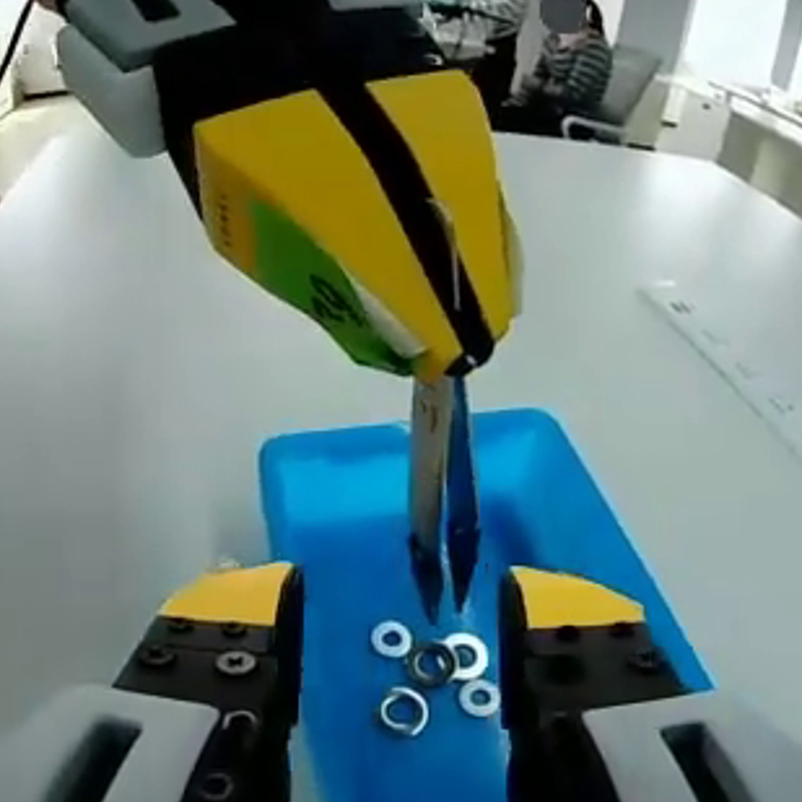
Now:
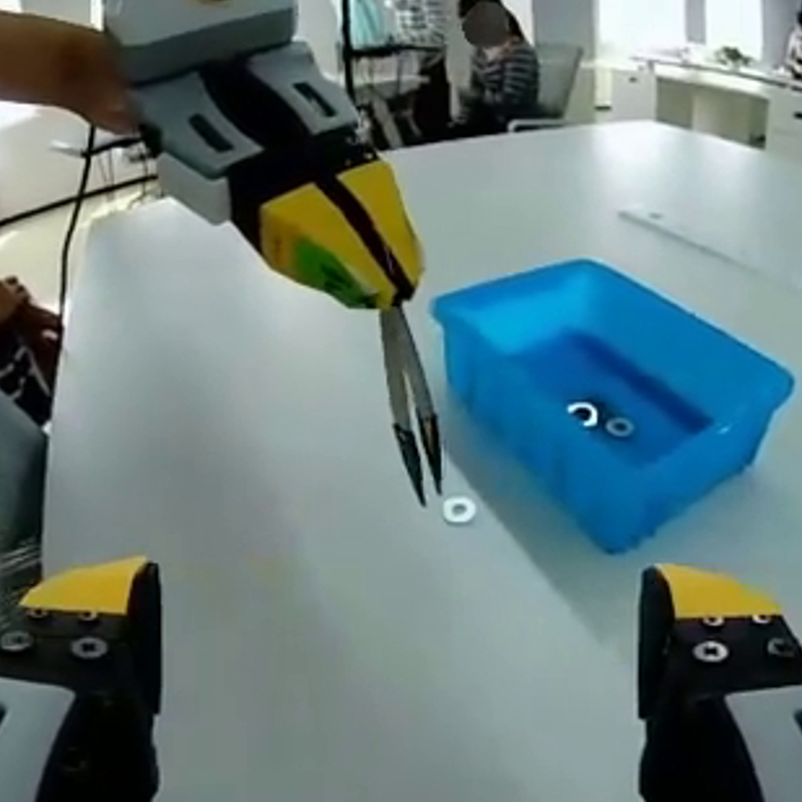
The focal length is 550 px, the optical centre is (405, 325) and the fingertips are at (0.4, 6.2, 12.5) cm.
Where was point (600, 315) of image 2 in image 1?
[536, 490]
